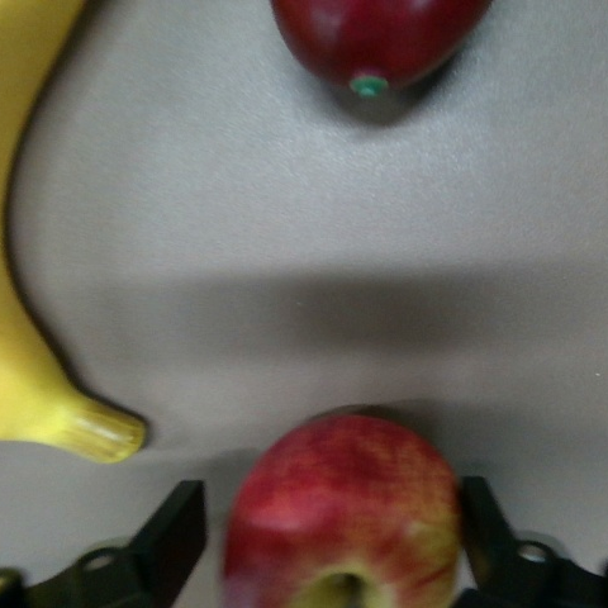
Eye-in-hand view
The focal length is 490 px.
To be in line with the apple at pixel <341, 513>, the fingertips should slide 5 mm to the right.
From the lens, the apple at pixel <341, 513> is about 119 mm away.
